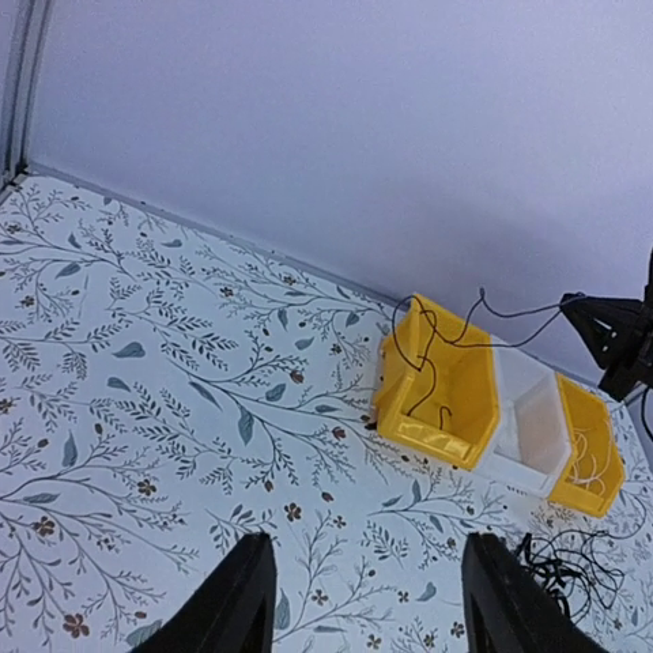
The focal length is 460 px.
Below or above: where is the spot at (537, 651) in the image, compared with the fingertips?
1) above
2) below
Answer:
2
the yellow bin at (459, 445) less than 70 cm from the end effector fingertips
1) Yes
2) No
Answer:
1
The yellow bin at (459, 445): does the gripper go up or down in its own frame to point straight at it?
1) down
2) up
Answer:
1
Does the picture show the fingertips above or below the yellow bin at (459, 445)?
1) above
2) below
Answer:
2
